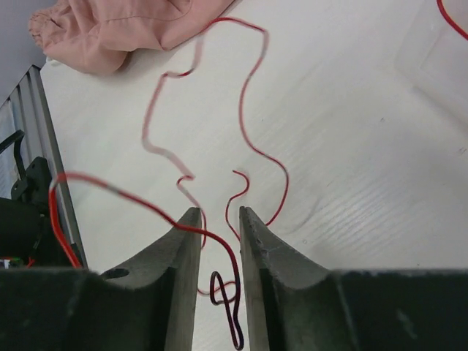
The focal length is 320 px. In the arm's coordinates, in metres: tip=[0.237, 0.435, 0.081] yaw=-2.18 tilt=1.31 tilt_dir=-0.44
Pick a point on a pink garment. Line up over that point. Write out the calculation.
Pink garment: pixel (145, 20)
Going straight down, the gripper lands at: (277, 235)
Offset right in the image ≈ -0.104 m
Offset up in the image ≈ 0.209 m
Image right, in the arm's axes = (cos(yaw), sin(yaw)) = (cos(-2.18), sin(-2.18)) = (-0.572, -0.820)
Image up, in the arm's axes = (-sin(yaw), cos(yaw)) = (0.820, -0.572)
Move = offset right × image right + offset up × image up = -0.104 × (-0.572, -0.820) + 0.209 × (0.820, -0.572) = (0.231, -0.034) m
Goal = tip + move = (0.237, 0.435) + (0.231, -0.034) = (0.468, 0.401) m
Length of the move = √(0.231² + (-0.034)²) = 0.233 m
Lined up already (within 0.02 m)? 0.233 ≥ 0.02, so no
